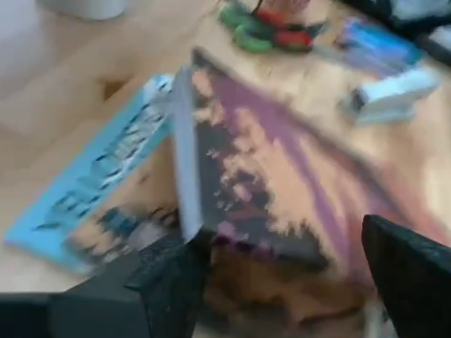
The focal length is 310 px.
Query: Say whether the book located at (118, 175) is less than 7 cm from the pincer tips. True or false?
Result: false
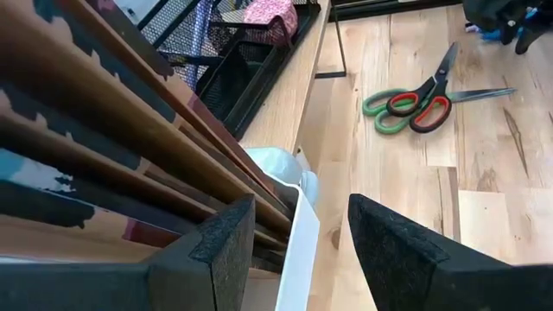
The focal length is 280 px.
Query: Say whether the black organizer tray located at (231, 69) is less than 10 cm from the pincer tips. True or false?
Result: false
